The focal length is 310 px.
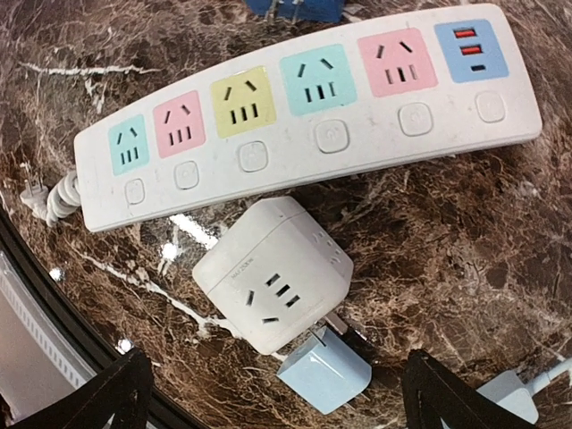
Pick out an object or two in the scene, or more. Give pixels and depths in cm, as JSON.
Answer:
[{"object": "white power strip", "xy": [304, 117], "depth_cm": 14.7}]

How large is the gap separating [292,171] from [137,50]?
176mm

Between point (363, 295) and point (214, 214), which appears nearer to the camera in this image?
point (363, 295)

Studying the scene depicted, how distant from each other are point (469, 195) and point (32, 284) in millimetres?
442

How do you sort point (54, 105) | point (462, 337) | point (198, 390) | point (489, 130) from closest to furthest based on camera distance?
point (489, 130)
point (462, 337)
point (198, 390)
point (54, 105)

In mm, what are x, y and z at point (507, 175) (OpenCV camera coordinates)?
(135, -23, 145)

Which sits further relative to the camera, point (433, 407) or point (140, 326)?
point (140, 326)

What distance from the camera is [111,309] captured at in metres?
0.24

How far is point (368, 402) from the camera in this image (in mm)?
181

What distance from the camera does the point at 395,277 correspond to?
170 mm

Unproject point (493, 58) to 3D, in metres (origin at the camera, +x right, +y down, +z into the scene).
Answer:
(0.110, -0.079, 0.115)

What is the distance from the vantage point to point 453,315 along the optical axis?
16.1 cm

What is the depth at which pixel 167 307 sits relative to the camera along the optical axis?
0.720ft

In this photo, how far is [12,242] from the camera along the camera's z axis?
0.958 ft

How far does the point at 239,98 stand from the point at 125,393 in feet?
0.47

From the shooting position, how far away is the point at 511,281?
14.8 cm

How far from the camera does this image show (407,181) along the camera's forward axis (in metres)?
0.16

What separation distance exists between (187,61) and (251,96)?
8.2 centimetres
